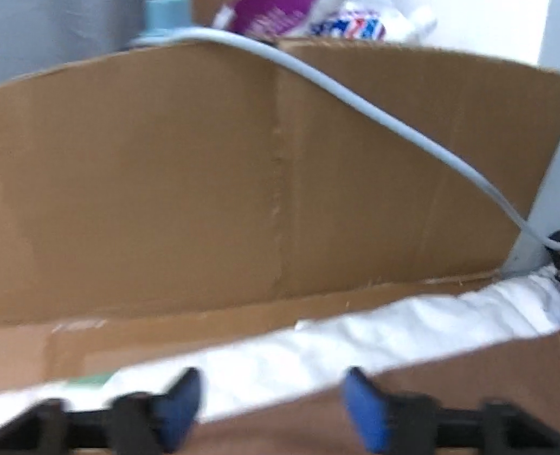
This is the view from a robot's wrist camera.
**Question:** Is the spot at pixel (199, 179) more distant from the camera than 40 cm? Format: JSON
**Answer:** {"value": false}

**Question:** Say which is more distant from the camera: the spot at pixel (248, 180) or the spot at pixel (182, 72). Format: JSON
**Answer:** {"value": "spot at pixel (248, 180)"}

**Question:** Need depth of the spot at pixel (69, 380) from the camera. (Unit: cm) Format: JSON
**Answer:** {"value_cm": 26.4}

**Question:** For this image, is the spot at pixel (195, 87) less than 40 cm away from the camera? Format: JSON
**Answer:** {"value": true}

